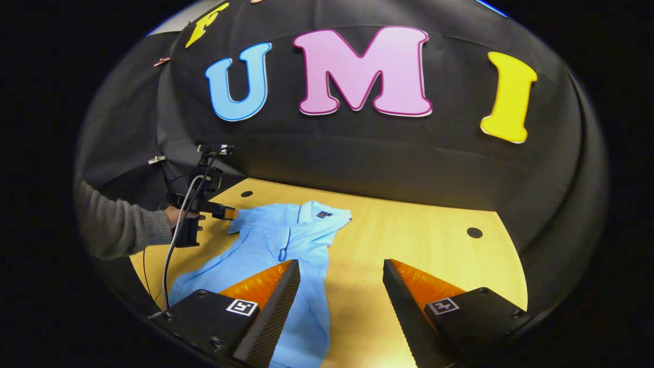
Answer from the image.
The collar at (316, 212) and the shirt at (271, 247) are 7.7 in apart.
The estimated distance from the spot at pixel (445, 67) to the spot at pixel (427, 228) is 19.2 in.
Straight-line distance, the spot at pixel (485, 218) to the spot at pixel (259, 236): 27.6 in.
Between the spot at pixel (338, 132) and the spot at pixel (401, 159), the distance is 8.1 in.
The collar at (316, 212) is at a depth of 22.0 in.
